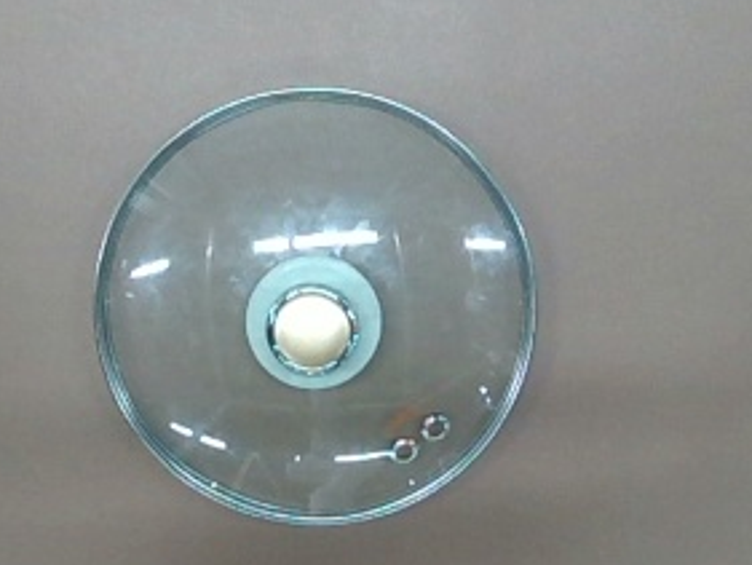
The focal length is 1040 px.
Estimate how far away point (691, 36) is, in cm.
53.6
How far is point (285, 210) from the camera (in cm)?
55.7
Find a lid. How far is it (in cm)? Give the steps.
Location: (319, 303)
Edges: (97, 306), (533, 306)
Size in the image = 533 - 97 = 436 px
Physical size: about 23.7 cm
Distance from the camera = focal length * physical size / size in the image = 1040 * 23.7 / 436 = 56.5 cm
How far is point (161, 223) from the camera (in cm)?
56.1
